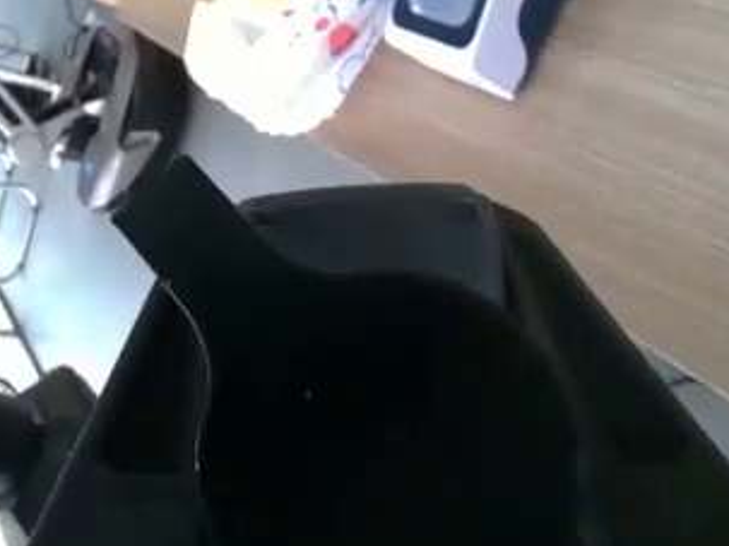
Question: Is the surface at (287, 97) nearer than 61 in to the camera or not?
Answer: Yes.

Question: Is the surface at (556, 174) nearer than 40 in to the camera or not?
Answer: Yes.

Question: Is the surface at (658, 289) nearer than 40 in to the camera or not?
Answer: Yes.

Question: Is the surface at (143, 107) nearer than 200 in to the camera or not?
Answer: Yes.

